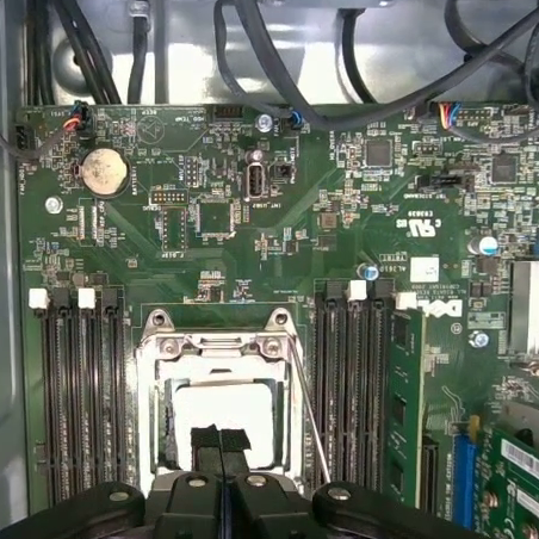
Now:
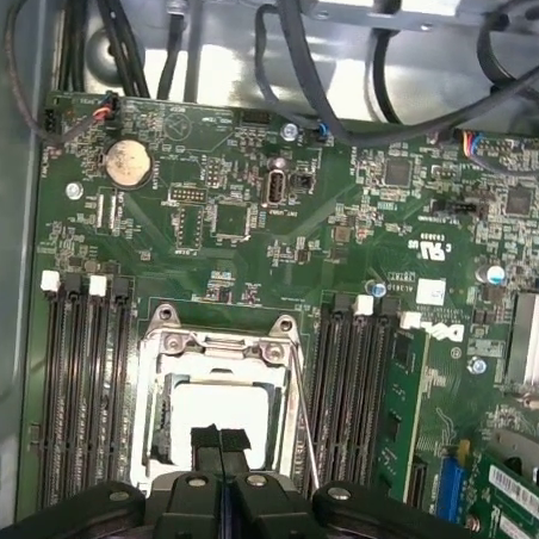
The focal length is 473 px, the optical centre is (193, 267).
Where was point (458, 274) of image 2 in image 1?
[450, 249]
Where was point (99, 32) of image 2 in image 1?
[63, 43]
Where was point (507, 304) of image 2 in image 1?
[503, 274]
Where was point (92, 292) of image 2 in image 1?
[81, 305]
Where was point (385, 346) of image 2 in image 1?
[384, 329]
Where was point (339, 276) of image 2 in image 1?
[329, 263]
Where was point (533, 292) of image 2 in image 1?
[528, 259]
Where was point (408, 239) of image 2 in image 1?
[396, 218]
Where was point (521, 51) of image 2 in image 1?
[491, 16]
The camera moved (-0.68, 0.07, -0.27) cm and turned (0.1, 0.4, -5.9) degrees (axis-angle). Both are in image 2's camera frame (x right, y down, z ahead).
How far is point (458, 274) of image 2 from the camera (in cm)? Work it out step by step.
Same point in image 1: (450, 249)
Lens distortion: small
Corrected for the turn = (450, 249) rotated by (-0.1, -0.4, 5.9) degrees = (446, 276)
Disparity in x = 446 - 458 = -12 px
Pixels from centre = 446 - 193 = 253 px
Depth = (focal length · move right - pixels from centre · move ahead) / disparity = (473 · (-0.68) - 253 · (-0.27)) / (-12) = (-321.64 - (-68.31)) / (-12) = -253.33 / (-12) = 21.1 cm
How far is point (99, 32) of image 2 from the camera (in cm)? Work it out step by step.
Same point in image 1: (63, 43)
Lens distortion: small
Corrected for the turn = (63, 43) rotated by (-0.1, -0.4, 5.9) degrees = (83, 31)
Disparity in x = 83 - 99 = -16 px
Pixels from centre = 83 - 193 = -110 px
Depth = (focal length · move right - pixels from centre · move ahead) / disparity = (473 · (-0.68) - (-110) · (-0.27)) / (-16) = (-321.64 - 29.7) / (-16) = -351.34 / (-16) = 22.0 cm
